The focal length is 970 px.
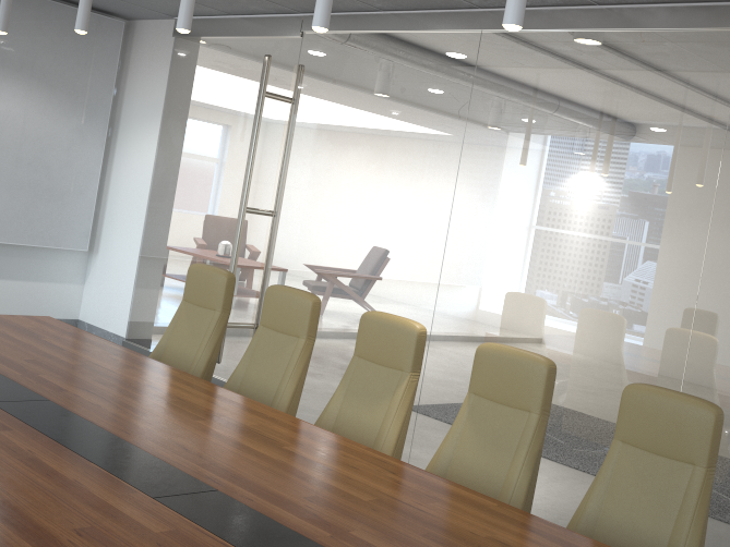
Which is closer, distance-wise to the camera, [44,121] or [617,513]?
[617,513]

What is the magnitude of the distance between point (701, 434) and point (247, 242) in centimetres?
555

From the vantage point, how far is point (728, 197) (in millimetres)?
5590

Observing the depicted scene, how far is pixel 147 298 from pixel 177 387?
16.5ft

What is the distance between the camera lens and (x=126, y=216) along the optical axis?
10.2m

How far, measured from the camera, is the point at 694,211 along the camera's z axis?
5734 millimetres

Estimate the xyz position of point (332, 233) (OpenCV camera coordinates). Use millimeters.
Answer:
(-267, -328, 7946)

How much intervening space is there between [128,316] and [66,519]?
24.0 ft

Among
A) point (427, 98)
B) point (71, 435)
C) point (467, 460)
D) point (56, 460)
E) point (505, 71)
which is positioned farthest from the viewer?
point (427, 98)

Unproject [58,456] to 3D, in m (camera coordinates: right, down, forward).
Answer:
(-1.07, 0.64, 3.47)

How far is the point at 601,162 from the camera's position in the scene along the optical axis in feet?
20.3

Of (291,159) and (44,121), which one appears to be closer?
(291,159)

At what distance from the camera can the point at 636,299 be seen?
19.6 feet

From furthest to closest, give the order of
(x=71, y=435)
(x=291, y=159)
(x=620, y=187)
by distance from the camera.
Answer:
(x=291, y=159) → (x=620, y=187) → (x=71, y=435)

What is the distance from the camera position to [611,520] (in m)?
3.94

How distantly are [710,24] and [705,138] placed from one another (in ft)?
2.28

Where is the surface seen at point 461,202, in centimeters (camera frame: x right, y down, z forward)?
(70, -52, 701)

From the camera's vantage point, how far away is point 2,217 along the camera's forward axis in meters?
9.71

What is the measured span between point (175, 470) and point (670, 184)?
12.1ft

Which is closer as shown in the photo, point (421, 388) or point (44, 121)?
point (421, 388)

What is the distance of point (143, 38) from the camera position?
33.6 ft

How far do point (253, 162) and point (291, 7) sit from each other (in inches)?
54.2

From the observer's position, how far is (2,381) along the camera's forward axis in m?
4.42
